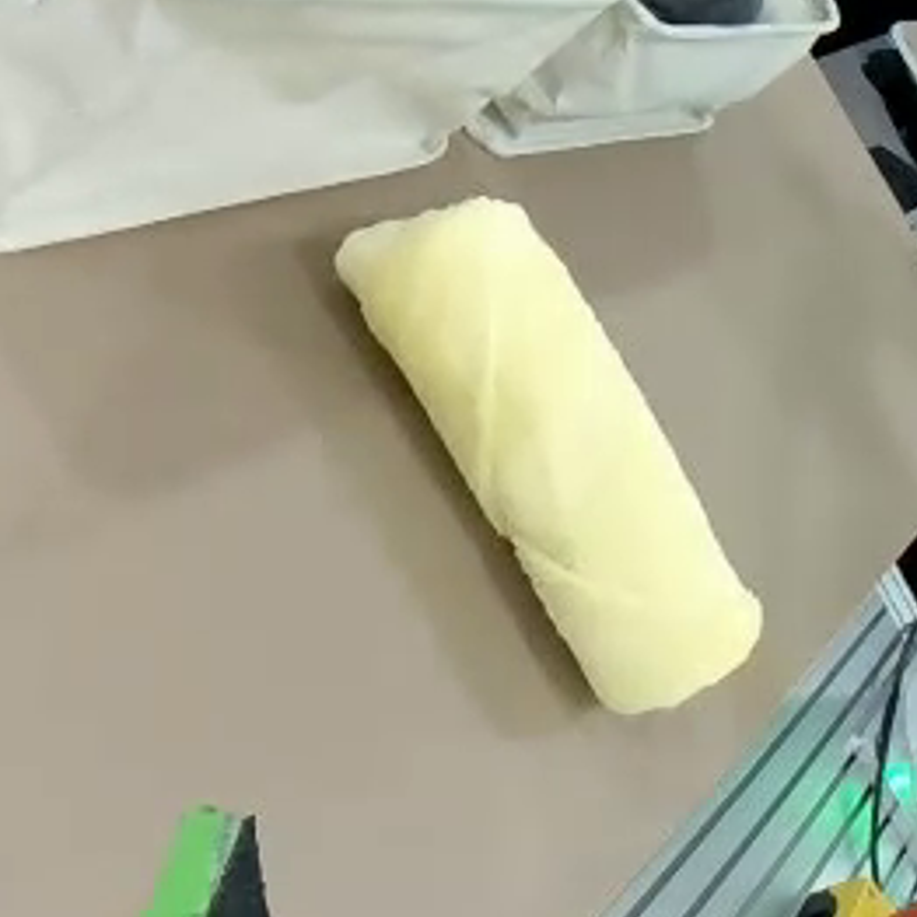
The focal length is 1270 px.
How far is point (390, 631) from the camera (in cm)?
45.8
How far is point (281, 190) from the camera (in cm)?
50.2
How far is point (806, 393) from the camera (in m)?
0.80
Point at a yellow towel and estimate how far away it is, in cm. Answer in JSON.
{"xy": [537, 407], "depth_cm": 48.3}
